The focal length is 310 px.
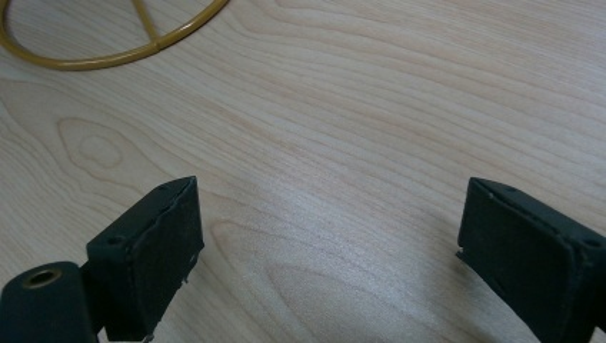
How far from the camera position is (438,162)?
12.0 cm

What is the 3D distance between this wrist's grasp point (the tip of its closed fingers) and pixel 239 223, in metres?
0.04

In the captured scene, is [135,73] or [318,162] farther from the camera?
[135,73]

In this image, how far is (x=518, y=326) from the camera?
0.304 ft

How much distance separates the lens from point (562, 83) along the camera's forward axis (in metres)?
0.13

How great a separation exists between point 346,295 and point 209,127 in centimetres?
8.9

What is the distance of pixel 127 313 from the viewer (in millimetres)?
62

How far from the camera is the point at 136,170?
13.0 cm

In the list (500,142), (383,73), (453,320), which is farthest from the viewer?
(383,73)

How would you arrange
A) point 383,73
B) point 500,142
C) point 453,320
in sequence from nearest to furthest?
point 453,320 < point 500,142 < point 383,73

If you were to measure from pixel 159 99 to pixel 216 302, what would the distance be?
0.322 feet

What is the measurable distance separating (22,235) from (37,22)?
0.14m

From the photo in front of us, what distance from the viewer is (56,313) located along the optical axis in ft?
0.16

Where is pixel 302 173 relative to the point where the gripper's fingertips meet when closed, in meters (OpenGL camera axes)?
(-0.009, 0.006, -0.010)

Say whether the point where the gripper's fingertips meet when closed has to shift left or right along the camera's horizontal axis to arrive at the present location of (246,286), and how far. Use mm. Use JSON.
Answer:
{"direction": "left", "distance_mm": 28}

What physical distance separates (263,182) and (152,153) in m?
0.05

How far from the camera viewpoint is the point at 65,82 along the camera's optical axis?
15.9cm

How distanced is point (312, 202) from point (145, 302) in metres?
0.07

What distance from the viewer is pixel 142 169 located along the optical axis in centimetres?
13.0

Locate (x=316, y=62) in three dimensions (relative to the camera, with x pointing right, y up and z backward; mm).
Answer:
(7, 53, -150)

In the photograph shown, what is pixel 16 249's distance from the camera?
0.387 ft

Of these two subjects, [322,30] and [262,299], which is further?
[322,30]

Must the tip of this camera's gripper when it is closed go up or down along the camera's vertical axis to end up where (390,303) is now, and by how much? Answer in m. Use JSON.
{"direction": "down", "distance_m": 0.036}

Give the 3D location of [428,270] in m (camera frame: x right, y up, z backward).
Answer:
(0.041, -0.033, -0.102)

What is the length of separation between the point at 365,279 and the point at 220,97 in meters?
0.10

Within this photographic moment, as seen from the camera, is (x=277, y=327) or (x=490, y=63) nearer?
(x=277, y=327)

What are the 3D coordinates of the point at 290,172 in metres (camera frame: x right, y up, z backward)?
(-0.005, 0.000, -0.123)
